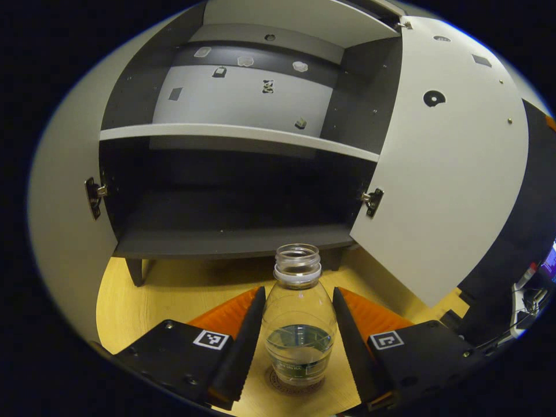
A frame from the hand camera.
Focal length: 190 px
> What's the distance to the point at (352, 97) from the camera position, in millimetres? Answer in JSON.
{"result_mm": 362}
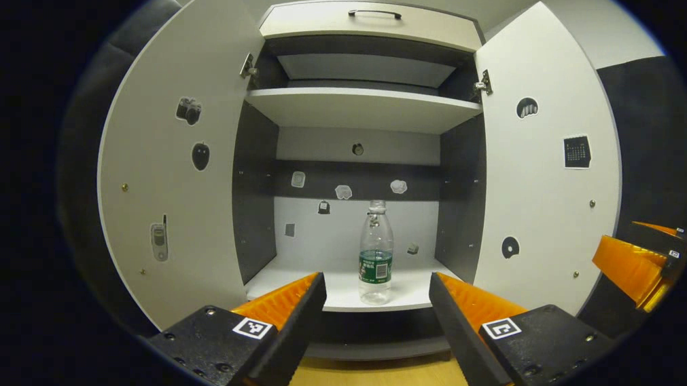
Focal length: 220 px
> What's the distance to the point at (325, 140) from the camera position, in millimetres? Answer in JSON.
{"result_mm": 604}
